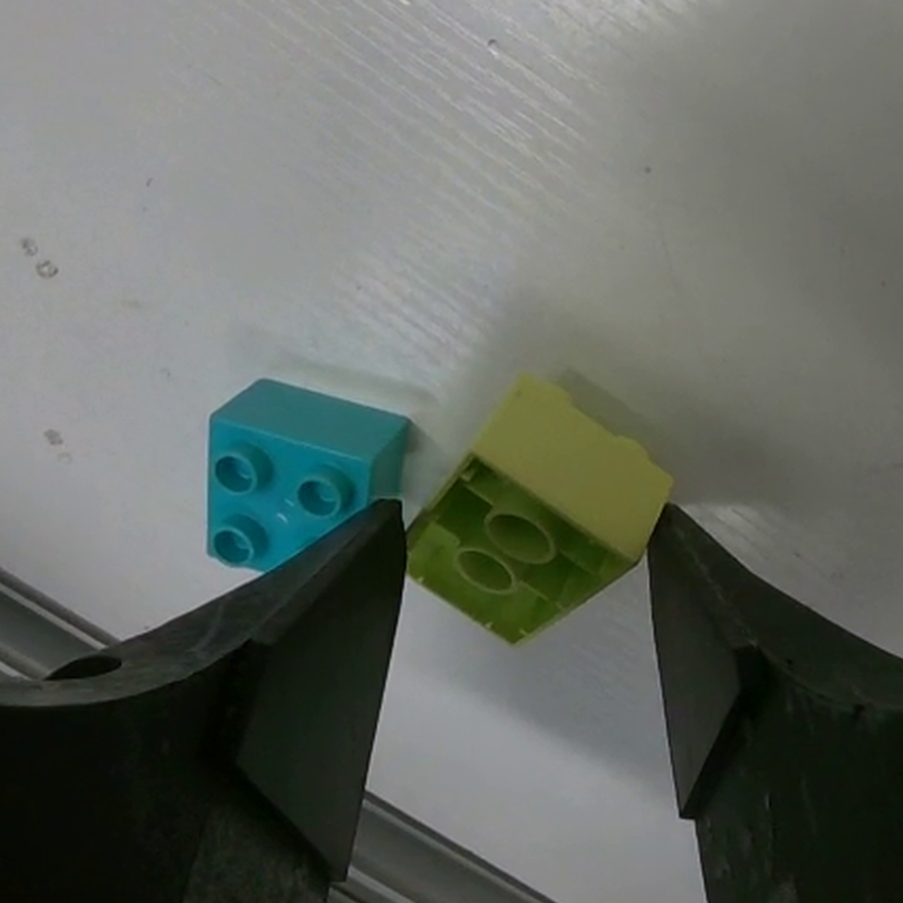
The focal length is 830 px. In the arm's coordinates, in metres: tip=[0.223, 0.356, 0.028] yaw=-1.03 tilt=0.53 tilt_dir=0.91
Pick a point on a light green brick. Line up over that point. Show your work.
Light green brick: pixel (547, 508)
Spot straight below the gripper: (522, 522)
Gap right in the picture ≈ 0.008 m
Gap up in the picture ≈ 0.011 m
Picture right, in the arm's axes = (cos(yaw), sin(yaw)) = (cos(-1.03), sin(-1.03)) = (0.515, -0.857)
Picture up, in the arm's axes = (-sin(yaw), cos(yaw)) = (0.857, 0.515)
Move = gap right × picture right + gap up × picture up = 0.008 × (0.515, -0.857) + 0.011 × (0.857, 0.515) = (0.014, -0.001) m
Goal = tip + move = (0.223, 0.356) + (0.014, -0.001) = (0.237, 0.355) m
Distance to move = √(0.014² + (-0.001)²) = 0.014 m
Lined up before moving (within 0.02 m)? 0.014 < 0.02, so yes
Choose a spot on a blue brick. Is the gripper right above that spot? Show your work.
Blue brick: pixel (296, 472)
Spot straight below the gripper: (522, 522)
Gap right in the picture ≈ -0.039 m
Gap up in the picture ≈ 0.011 m
Picture right, in the arm's axes = (cos(yaw), sin(yaw)) = (cos(-1.03), sin(-1.03)) = (0.515, -0.857)
Picture up, in the arm's axes = (-sin(yaw), cos(yaw)) = (0.857, 0.515)
Move = gap right × picture right + gap up × picture up = -0.039 × (0.515, -0.857) + 0.011 × (0.857, 0.515) = (-0.011, 0.039) m
Goal = tip + move = (0.223, 0.356) + (-0.011, 0.039) = (0.212, 0.395) m
Distance to move = √((-0.011)² + 0.039²) = 0.041 m
Lined up (within 0.02 m)? 0.041 ≥ 0.02, so no
